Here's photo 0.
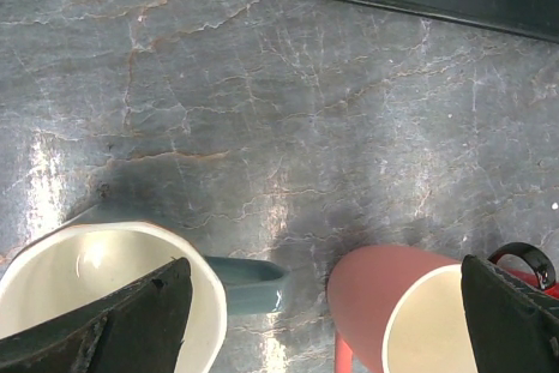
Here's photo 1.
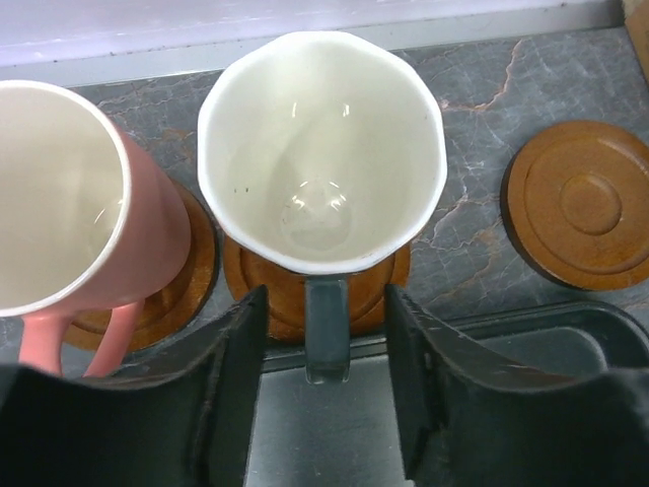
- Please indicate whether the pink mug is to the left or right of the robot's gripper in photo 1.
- Left
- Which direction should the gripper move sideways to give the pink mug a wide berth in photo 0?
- Left
